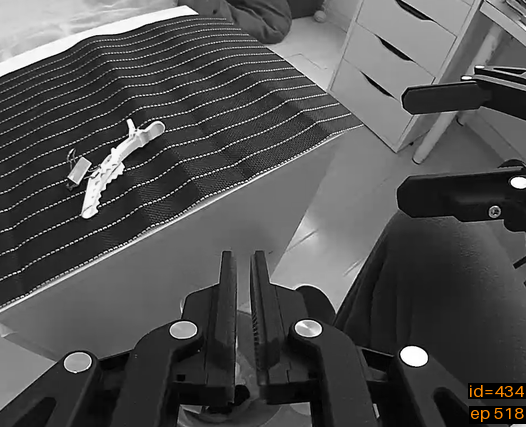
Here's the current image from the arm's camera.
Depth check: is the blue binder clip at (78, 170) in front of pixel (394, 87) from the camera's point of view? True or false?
true

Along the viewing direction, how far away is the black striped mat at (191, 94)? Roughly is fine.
330 millimetres

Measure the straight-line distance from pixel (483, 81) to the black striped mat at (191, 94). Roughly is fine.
273 millimetres

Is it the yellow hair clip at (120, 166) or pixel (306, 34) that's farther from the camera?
pixel (306, 34)

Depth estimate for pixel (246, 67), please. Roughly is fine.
370 millimetres

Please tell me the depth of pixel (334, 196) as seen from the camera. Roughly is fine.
935 millimetres

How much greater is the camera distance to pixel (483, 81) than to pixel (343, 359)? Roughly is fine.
94 millimetres

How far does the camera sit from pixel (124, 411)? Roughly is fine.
53 millimetres

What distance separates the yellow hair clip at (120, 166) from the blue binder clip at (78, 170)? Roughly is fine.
36 millimetres

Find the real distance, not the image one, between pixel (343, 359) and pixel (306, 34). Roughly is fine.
1644 millimetres

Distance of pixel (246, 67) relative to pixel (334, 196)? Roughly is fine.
619 millimetres

